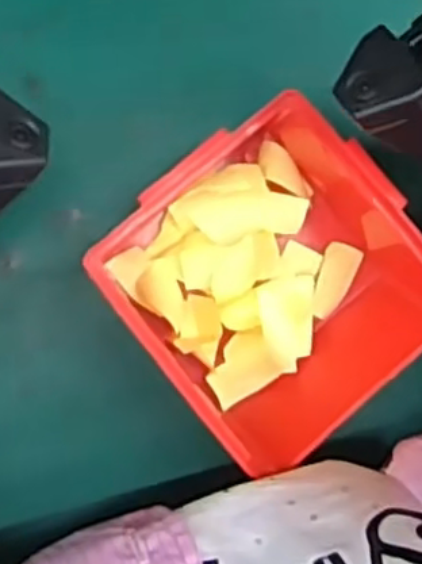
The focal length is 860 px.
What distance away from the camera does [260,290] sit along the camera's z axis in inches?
16.33

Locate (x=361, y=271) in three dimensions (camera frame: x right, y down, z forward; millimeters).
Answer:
(76, -6, 439)

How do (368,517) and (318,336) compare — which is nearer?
(368,517)

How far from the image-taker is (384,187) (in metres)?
0.37

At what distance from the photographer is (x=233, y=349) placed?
422mm

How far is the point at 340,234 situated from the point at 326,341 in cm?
5.4

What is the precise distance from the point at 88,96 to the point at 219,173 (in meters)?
0.08

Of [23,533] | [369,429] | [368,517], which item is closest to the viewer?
[368,517]

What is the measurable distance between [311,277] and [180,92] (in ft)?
0.37

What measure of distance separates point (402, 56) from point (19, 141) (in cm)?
13.2

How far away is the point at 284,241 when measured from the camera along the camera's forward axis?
427mm

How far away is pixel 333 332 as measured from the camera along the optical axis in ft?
1.43

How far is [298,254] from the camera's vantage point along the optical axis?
1.401 feet

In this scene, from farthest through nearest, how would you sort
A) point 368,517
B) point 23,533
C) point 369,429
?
point 369,429 → point 23,533 → point 368,517

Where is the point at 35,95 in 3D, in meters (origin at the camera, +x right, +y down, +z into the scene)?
(-0.087, -0.093, 0.416)

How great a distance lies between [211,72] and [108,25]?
5.8 cm

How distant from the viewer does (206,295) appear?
1.380 ft

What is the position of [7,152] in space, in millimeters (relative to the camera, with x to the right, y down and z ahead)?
(-62, -40, 257)

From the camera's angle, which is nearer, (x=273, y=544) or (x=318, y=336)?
(x=273, y=544)

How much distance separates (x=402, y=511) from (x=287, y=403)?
0.355ft

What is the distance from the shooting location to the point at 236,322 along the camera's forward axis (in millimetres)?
419

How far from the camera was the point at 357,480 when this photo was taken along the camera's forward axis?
1.161 feet

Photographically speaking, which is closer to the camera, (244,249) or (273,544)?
(273,544)
